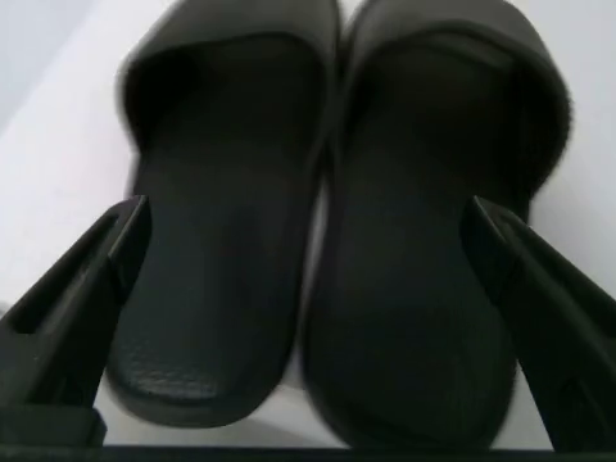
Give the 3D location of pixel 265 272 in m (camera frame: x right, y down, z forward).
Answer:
(-0.018, 0.017, 0.168)

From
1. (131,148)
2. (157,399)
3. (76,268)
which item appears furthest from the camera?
(131,148)

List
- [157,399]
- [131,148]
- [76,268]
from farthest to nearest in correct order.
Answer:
1. [131,148]
2. [157,399]
3. [76,268]

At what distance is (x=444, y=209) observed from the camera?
181 mm

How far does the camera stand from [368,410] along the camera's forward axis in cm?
14.8

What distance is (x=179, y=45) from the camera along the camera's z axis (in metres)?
0.180

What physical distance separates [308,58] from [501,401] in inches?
6.56

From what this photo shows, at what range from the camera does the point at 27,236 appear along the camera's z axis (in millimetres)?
183

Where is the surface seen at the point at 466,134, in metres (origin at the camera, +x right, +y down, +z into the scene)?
(0.071, -0.044, 0.194)

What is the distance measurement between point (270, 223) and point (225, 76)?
81mm

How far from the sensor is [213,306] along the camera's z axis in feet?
0.529

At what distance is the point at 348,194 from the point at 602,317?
0.361 feet

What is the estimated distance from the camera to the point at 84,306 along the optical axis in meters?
0.083

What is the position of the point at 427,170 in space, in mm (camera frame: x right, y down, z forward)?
(53, -27, 188)

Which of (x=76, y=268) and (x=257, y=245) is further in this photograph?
(x=257, y=245)

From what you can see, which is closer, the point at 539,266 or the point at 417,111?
the point at 539,266

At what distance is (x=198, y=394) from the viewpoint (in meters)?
0.148

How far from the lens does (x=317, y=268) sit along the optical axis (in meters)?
0.170

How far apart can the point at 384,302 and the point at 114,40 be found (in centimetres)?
21.7

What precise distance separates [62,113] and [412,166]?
183mm

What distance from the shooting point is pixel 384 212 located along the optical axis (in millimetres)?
180

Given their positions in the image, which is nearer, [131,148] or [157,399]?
[157,399]

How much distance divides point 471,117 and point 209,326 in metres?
0.148
